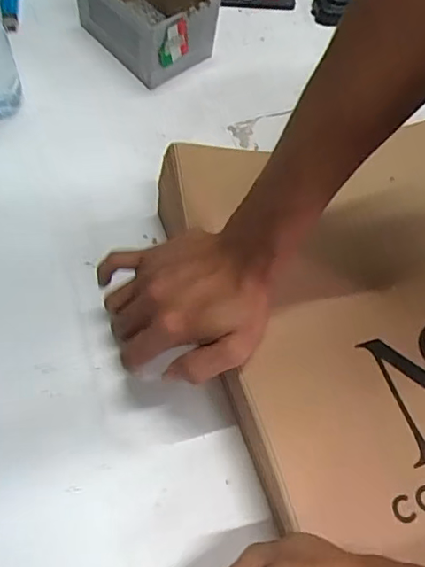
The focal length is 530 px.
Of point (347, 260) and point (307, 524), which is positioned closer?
point (307, 524)

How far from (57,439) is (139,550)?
98mm

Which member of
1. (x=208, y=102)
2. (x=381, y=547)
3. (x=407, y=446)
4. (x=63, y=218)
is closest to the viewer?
(x=381, y=547)

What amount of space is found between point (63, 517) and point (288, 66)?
533 mm

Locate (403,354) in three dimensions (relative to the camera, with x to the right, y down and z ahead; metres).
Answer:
(0.155, 0.057, 0.445)

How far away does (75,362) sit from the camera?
444 mm

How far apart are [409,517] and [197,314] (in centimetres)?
20.1

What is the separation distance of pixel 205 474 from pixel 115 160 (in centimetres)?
31.4

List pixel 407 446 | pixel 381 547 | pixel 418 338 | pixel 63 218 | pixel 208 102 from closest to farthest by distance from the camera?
pixel 381 547 → pixel 407 446 → pixel 418 338 → pixel 63 218 → pixel 208 102

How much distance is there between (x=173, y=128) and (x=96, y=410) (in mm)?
309

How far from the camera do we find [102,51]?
60.4 cm

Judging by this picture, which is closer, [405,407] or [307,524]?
[307,524]

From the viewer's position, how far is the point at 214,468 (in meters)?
0.42

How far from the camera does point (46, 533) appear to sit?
0.38m

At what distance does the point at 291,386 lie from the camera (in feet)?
1.39

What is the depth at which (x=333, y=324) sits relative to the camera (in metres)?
0.45

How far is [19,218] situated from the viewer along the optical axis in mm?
488

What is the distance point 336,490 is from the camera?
0.39 m

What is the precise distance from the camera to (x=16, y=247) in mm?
478

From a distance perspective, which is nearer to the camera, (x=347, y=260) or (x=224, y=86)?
(x=347, y=260)

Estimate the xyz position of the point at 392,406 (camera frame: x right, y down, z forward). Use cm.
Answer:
(13.8, 9.3, 42.2)

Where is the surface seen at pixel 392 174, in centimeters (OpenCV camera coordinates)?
(17.3, -10.5, 51.0)

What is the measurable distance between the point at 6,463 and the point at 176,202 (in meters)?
0.25
